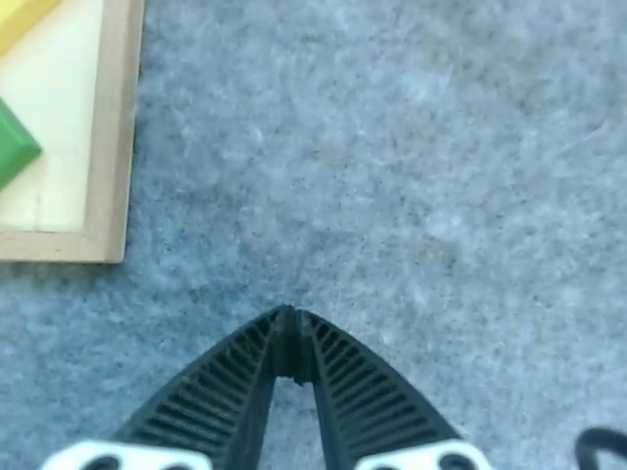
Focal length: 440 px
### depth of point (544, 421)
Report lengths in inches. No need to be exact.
I'd say 5 inches.

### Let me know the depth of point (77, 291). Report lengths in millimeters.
Roughly 141 millimeters from the viewpoint.

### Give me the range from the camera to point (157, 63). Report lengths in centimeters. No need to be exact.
It's roughly 15 centimeters from the lens.

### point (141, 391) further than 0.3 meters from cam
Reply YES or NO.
NO

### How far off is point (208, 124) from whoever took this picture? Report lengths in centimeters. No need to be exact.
It's about 14 centimeters away.

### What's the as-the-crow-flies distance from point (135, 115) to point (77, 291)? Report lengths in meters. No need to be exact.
Straight line: 0.06 meters.

